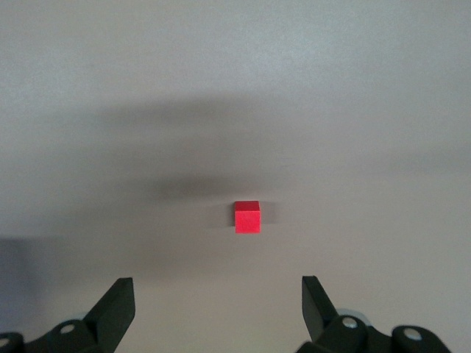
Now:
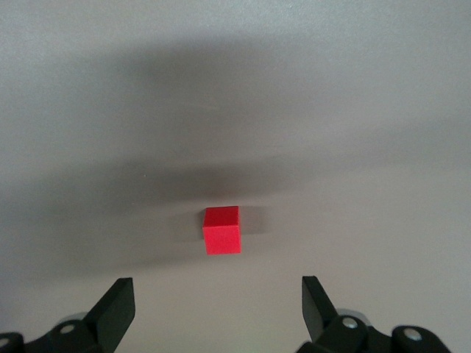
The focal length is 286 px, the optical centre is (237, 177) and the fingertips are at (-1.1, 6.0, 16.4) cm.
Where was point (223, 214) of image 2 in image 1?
[247, 204]
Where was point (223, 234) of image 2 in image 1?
[249, 217]
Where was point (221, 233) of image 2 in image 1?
[248, 216]
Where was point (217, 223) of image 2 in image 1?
[244, 209]
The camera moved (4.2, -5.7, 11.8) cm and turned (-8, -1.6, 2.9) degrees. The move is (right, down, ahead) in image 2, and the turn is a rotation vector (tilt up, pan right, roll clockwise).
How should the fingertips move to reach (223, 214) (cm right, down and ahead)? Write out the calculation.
Match in image 1: (247, 204)
Lens distortion: small
Without the rotation = (247, 204) rotated by (8, 1.6, -2.9) degrees = (255, 163)
Disparity in y = 163 - 214 = -51 px
Pixels from centre = 163 - 177 = -14 px
Depth = (focal length * move down - pixels from centre * move ahead) / disparity = (286 * (-5.7) - (-14) * 11.8) / (-51) = (-1630.2 - (-165.2)) / (-51) = -1465 / (-51) = 28.7 cm
Right of the camera = (x - centre x) * depth / focal length = (223 - 237) * 28.7 / 286 = -1.4 cm
Down from the camera = (y - centre y) * depth / focal length = (214 - 177) * 28.7 / 286 = 3.7 cm
Offset = (right, down, depth) - fingertips = (-1.4, 3.7, 28.7) - (-1.1, 6.0, 16.4) = (-0.3, -2.3, 12.3) cm
Between the fingers? no
